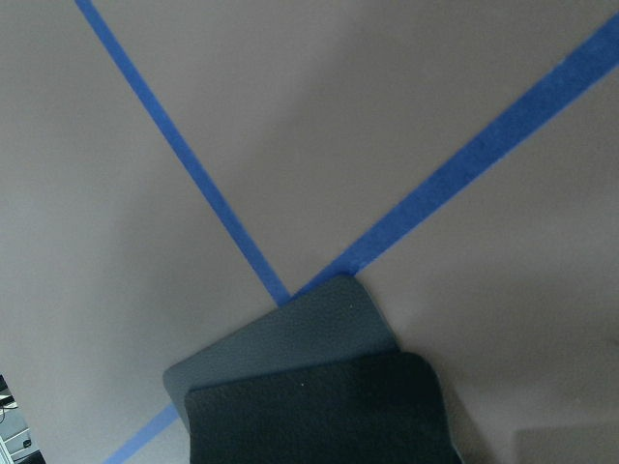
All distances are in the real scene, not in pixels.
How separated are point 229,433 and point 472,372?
137 mm

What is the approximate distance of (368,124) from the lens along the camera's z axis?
156 millimetres

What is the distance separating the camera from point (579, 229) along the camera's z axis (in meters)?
0.124

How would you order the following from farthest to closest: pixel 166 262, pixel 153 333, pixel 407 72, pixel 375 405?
pixel 153 333, pixel 166 262, pixel 375 405, pixel 407 72

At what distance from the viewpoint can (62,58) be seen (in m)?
0.266

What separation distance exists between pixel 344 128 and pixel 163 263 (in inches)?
5.51

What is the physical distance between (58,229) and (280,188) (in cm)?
21.4

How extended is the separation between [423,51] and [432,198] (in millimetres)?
46

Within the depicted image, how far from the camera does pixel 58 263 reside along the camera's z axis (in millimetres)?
330

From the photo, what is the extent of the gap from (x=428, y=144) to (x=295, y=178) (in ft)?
0.188

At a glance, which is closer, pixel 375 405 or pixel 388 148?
pixel 388 148

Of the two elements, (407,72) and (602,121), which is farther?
(407,72)

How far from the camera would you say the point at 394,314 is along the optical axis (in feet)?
0.546

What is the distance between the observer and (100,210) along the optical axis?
27.8 cm

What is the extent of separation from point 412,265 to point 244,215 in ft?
0.271

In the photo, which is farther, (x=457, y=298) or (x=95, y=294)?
(x=95, y=294)

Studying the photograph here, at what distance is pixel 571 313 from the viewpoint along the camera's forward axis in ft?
0.427

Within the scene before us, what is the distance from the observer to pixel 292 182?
0.596ft

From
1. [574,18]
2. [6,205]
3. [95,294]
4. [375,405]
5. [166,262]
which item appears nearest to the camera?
[574,18]

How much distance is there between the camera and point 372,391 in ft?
0.574

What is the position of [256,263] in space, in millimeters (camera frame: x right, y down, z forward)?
(-24, 15, 204)

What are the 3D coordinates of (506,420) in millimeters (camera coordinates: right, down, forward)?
(66, 64, 149)

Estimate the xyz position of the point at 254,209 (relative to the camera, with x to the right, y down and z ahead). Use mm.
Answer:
(-24, -9, 198)
